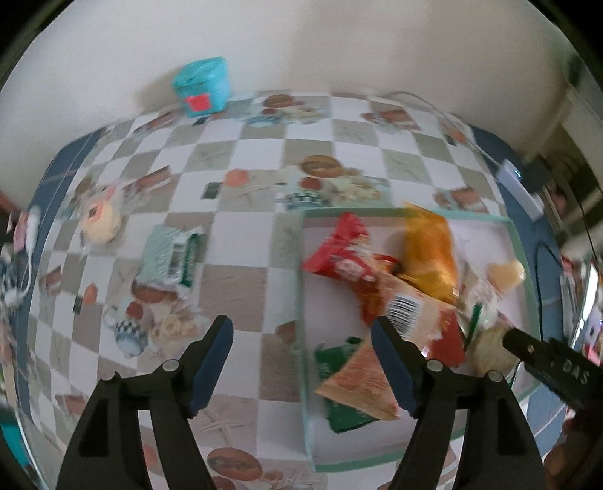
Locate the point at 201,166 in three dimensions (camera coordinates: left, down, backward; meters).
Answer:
(0.133, -0.124, -0.271)

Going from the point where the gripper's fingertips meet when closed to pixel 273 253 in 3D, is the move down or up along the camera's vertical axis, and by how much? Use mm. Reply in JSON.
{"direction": "up", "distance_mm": 41}

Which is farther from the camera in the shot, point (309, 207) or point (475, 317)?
point (309, 207)

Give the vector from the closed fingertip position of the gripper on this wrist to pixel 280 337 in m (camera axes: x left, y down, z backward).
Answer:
(0.017, 0.034, -0.065)

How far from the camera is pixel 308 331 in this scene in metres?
0.195

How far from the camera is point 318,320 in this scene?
199 mm

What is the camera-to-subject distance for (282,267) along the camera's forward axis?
0.220 m

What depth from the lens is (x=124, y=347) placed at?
0.183 meters

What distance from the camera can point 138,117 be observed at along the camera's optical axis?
1.098 ft

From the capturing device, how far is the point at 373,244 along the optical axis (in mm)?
226

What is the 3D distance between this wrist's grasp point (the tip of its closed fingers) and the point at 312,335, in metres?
0.071

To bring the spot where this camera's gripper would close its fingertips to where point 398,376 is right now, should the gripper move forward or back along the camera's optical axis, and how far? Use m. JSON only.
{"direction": "back", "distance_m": 0.055}

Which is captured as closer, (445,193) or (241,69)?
(445,193)

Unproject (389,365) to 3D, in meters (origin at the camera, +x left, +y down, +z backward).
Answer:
(-0.037, 0.045, -0.085)

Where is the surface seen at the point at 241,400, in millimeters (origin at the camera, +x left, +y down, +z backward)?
(53, 125, -173)

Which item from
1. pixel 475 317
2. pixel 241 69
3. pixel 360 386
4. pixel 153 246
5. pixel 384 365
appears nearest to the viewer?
pixel 384 365

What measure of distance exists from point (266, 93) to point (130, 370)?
460mm

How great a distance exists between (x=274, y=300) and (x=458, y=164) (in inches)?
13.54

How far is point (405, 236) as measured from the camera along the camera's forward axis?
21.6cm

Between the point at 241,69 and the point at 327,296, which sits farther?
the point at 241,69

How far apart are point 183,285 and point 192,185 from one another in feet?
0.443

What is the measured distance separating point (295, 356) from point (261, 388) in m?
0.042

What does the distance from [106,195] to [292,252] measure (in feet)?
0.821

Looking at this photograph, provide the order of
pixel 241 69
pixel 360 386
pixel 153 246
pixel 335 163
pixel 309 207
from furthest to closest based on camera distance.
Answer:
pixel 241 69 > pixel 335 163 > pixel 309 207 > pixel 153 246 > pixel 360 386

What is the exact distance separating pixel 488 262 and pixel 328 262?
221 mm

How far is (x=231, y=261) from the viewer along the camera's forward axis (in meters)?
0.222

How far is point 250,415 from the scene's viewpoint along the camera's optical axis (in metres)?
0.168
